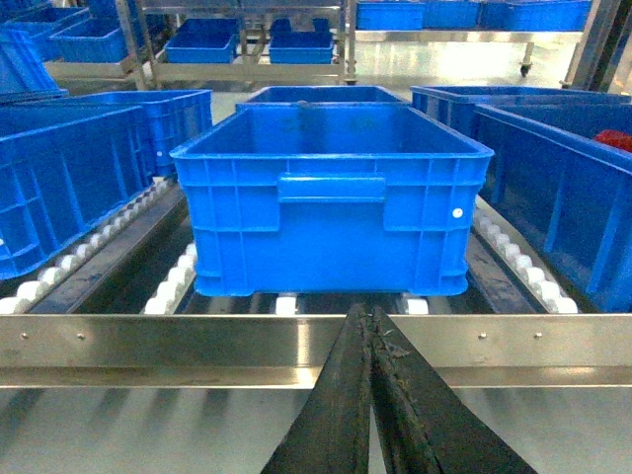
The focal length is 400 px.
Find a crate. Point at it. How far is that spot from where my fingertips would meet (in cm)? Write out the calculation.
Where the fingertips would meet: at (357, 334), depth: about 10.1 cm
Crate: at (326, 197), depth: about 37.7 cm
Forward = object depth - fingertip depth = 37.7 - 10.1 = 27.6 cm
Right of the fingertips: about -0.5 cm
Down from the fingertips: about -6.9 cm
Distance = sqrt(forward^2 + right^2 + down^2) = sqrt(27.6^2 + (-0.5)^2 + (-6.9)^2) = 28.5 cm
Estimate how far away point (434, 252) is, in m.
0.415
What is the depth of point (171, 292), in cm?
48.0
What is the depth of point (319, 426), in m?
0.064
